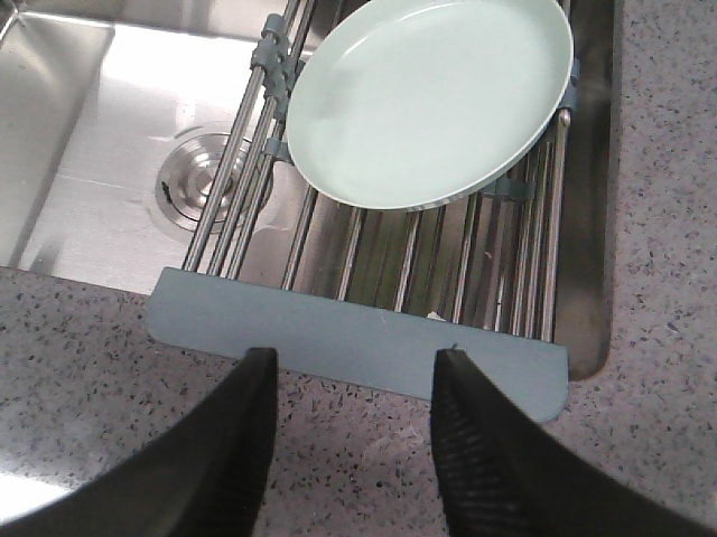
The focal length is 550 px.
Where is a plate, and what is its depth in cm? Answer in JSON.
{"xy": [426, 100], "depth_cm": 38.3}
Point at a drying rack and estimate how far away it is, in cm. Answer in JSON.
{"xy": [360, 336], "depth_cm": 24.2}
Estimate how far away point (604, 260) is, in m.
0.283
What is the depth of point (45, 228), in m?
0.513
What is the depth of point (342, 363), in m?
0.242
